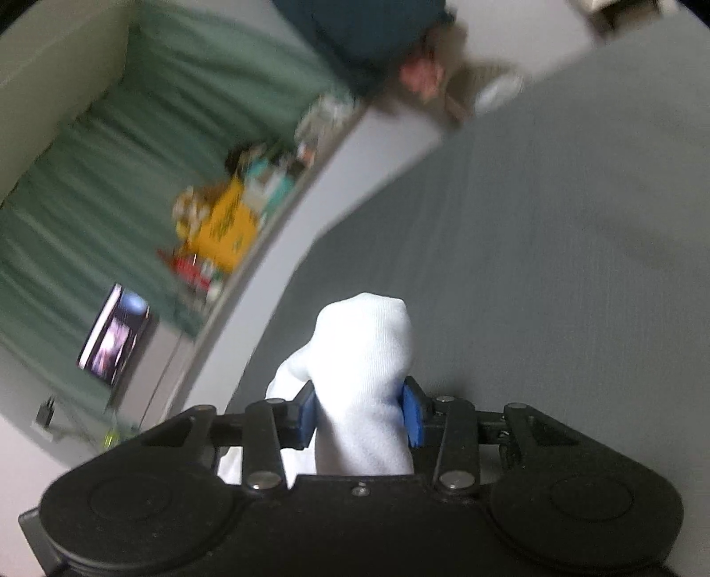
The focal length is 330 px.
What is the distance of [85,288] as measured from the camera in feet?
3.65

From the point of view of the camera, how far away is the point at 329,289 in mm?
603

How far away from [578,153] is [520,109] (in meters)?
0.18

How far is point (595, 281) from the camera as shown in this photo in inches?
6.61

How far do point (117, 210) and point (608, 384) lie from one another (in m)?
1.76

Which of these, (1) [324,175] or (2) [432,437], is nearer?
(2) [432,437]

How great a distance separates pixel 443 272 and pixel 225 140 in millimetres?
1670

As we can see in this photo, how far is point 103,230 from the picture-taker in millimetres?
1167

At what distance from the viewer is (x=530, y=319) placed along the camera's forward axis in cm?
20.1

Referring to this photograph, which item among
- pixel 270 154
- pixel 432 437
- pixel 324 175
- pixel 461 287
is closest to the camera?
pixel 432 437

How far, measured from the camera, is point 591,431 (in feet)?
0.41

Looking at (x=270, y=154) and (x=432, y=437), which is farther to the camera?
(x=270, y=154)

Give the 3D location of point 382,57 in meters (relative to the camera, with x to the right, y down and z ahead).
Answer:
(0.079, -0.974, 1.009)

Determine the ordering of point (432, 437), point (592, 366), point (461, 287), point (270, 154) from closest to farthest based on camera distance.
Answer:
point (432, 437) → point (592, 366) → point (461, 287) → point (270, 154)

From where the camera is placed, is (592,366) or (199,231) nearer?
(592,366)

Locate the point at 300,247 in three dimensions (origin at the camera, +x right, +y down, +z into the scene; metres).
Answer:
(-0.198, -0.198, 1.033)

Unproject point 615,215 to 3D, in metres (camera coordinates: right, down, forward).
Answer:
(0.174, -0.064, 0.171)

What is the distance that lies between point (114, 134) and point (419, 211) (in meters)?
1.72

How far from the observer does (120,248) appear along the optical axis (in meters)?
1.22

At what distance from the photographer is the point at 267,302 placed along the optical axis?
0.94 metres

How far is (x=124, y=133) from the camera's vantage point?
1201 millimetres

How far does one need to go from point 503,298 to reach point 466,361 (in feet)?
0.18

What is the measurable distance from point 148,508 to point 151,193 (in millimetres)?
1720
